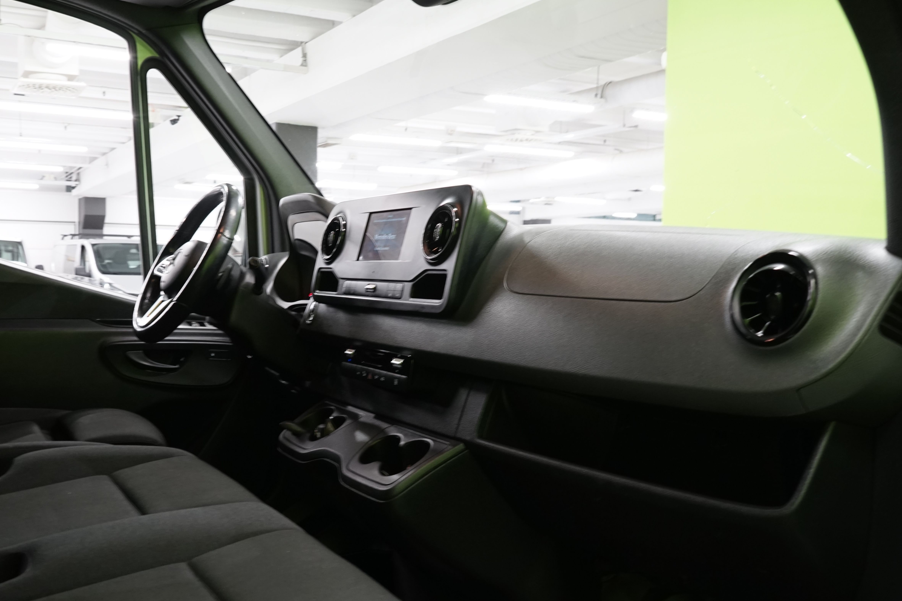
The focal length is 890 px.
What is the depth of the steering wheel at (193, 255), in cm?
193.6
